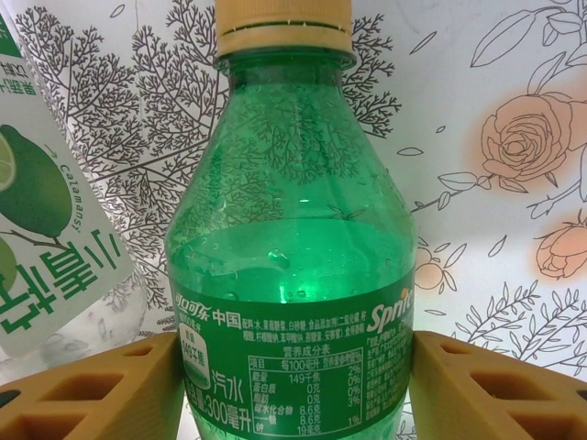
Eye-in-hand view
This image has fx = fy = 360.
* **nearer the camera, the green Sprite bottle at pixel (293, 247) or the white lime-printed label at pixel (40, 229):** green Sprite bottle
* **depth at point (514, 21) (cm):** 10.3
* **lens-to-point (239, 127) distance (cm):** 7.5
